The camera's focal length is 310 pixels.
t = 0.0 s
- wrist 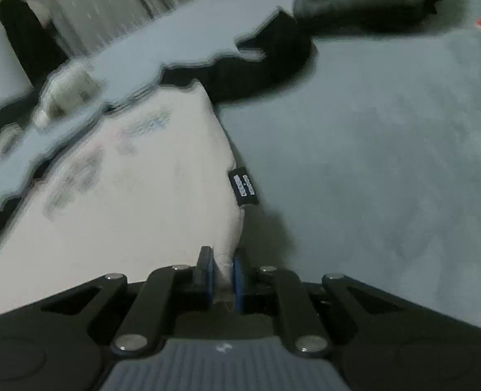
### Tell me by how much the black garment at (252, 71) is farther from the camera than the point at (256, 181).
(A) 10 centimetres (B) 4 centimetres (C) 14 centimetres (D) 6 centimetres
A

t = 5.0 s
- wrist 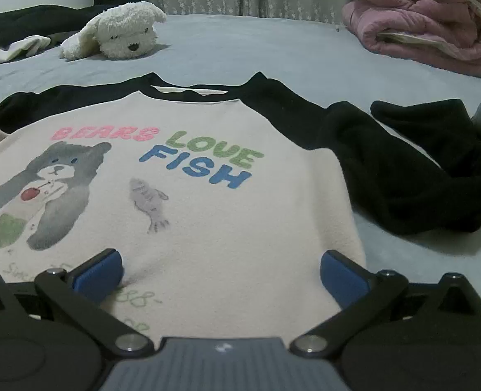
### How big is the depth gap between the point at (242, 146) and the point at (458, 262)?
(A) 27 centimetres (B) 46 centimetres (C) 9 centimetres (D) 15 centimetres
C

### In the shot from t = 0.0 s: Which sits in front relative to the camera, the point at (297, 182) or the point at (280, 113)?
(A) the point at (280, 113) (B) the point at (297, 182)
B

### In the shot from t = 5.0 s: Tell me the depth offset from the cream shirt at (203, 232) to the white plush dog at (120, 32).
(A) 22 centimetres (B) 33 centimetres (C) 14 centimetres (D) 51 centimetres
B

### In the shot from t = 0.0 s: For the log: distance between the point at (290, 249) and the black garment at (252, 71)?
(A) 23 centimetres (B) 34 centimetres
A

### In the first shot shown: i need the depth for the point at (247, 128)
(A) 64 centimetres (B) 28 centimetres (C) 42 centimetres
B

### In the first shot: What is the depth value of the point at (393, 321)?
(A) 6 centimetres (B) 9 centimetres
A

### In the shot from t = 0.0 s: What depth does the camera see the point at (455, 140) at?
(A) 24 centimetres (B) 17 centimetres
B

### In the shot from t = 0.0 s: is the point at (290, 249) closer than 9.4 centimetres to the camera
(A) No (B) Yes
A

